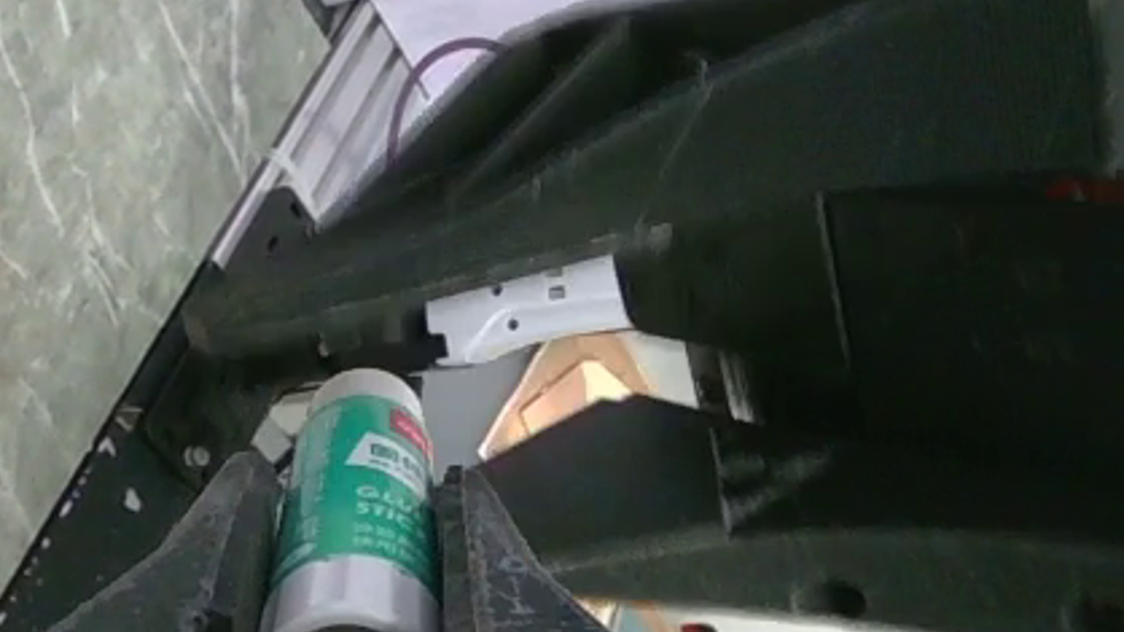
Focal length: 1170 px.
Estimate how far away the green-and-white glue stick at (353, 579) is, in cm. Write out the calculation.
Actual size ≈ 1.5 cm
Edges: (270, 579), (439, 579)
Size in pixels = 439 − 270 = 169 px
Distance = focal length × actual size / size in pixels = 1170 × 1.5 / 169 = 10.4 cm
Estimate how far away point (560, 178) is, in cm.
14.7
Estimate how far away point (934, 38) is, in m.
0.125
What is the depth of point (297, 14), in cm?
76.9
